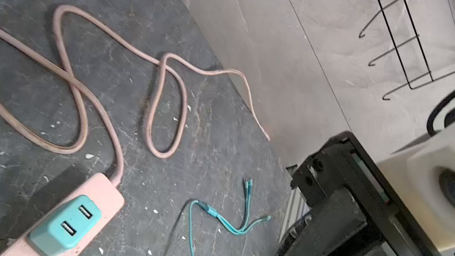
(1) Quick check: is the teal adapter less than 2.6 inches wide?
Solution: Yes.
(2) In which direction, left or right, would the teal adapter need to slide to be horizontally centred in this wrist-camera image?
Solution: right
